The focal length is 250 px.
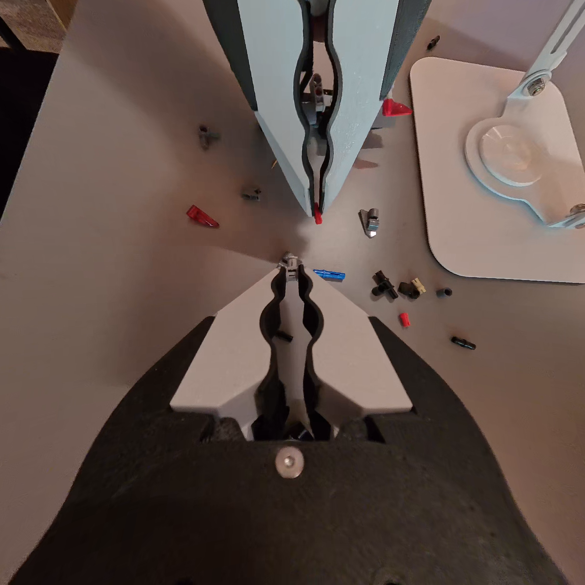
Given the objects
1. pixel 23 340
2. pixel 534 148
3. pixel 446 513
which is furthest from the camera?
pixel 534 148

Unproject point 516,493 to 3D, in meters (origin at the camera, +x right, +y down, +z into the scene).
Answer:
(0.151, 0.135, 0.165)

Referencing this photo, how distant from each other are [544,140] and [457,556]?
1.133ft

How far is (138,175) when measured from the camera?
0.183 meters

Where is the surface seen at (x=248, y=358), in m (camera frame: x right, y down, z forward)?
(-0.014, 0.021, 0.077)

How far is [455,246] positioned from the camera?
0.200 m

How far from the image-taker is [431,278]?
19.4 cm

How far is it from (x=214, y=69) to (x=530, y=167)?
0.288 metres

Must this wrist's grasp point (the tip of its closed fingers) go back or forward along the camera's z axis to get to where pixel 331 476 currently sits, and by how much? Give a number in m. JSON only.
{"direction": "back", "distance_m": 0.105}

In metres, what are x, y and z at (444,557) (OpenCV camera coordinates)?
(0.024, 0.042, 0.039)

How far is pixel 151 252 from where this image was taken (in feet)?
0.563

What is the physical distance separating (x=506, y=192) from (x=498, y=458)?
20.9 centimetres

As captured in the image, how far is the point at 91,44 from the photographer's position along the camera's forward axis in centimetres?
20.2

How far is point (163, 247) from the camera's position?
6.83 inches

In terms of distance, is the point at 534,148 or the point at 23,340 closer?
the point at 23,340

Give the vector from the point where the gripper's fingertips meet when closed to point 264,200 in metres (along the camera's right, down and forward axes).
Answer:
(-0.023, -0.057, 0.039)

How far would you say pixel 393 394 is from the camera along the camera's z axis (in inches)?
2.63

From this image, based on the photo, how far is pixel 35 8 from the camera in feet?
3.573

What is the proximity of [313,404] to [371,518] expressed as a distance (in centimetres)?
3.5

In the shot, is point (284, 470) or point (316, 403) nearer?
point (284, 470)

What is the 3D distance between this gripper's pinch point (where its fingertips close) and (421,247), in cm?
11.6

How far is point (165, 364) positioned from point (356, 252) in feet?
0.512

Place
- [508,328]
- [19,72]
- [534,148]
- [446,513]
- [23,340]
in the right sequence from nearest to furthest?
[446,513]
[23,340]
[508,328]
[534,148]
[19,72]

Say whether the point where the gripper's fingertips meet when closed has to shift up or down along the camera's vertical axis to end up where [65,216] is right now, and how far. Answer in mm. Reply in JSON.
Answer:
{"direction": "up", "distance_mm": 38}

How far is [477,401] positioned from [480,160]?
0.661 feet

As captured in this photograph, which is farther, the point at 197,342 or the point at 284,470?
the point at 197,342

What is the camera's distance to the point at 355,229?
196 millimetres
